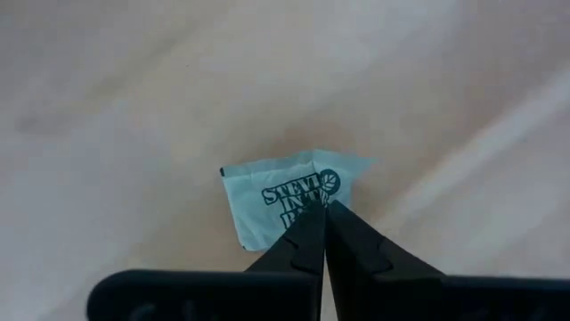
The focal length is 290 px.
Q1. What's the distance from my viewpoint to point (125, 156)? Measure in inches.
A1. About 3.5 in

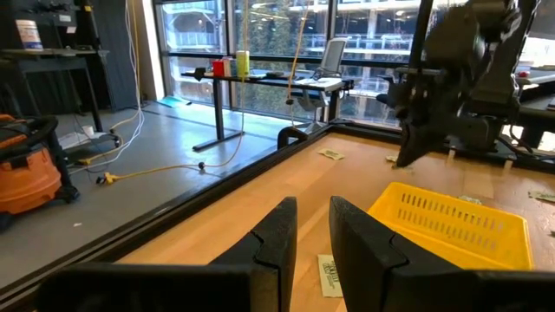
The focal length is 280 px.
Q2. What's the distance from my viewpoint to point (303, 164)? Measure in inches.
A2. About 23.6 in

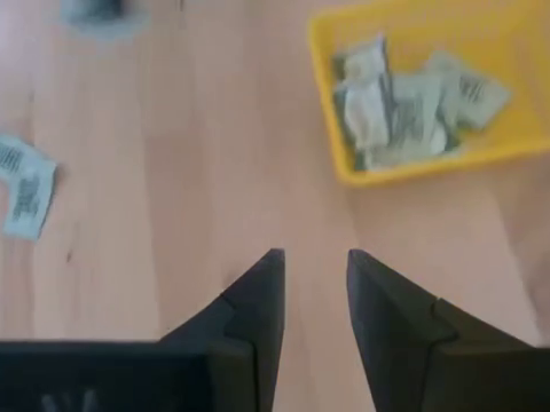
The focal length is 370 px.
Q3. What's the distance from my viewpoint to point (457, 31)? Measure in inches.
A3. About 9.8 in

